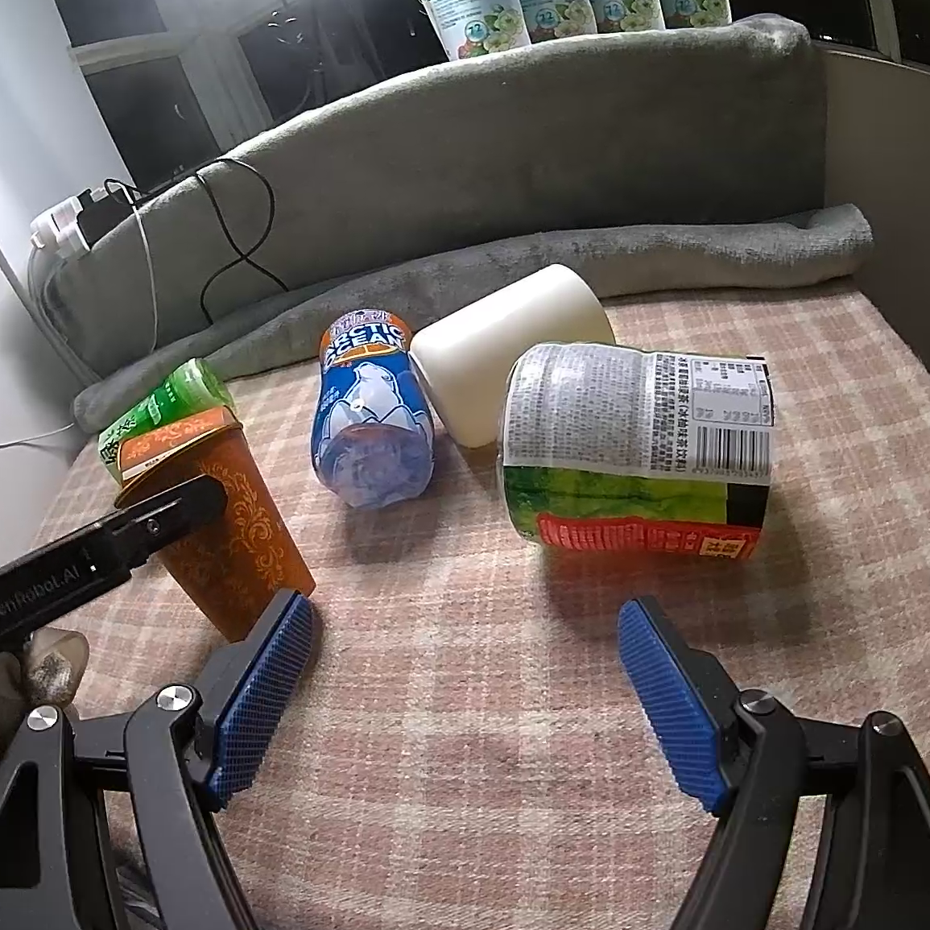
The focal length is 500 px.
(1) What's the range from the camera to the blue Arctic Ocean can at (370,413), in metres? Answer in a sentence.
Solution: The distance between the lens and the blue Arctic Ocean can at (370,413) is 0.226 m.
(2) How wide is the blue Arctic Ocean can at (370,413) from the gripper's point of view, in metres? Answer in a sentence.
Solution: In reality, the blue Arctic Ocean can at (370,413) is 0.057 m wide.
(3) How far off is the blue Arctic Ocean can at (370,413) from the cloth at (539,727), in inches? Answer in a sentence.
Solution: Measured in 3D, the distance from the cloth at (539,727) to the blue Arctic Ocean can at (370,413) is 6.0 in.
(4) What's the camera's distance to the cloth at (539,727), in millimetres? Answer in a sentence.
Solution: Looking through the camera, the cloth at (539,727) is about 163 mm away.
